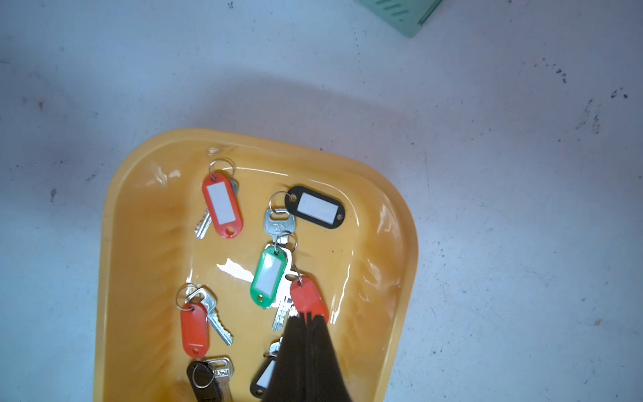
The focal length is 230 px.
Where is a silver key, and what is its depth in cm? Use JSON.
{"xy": [208, 302], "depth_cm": 18.8}
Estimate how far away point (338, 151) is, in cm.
17.3
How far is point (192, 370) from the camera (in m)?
0.19
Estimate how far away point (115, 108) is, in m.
0.17
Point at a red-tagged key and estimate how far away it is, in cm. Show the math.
Location: (222, 203)
Endpoints: (212, 173), (232, 237)
Size in the image = √((232 − 212)² + (237 − 173)²) = 67 px
Physical size ≈ 4.9 cm
Distance from the camera = focal length × physical size ÷ size in the image = 230 × 4.9 ÷ 67 = 16.8 cm
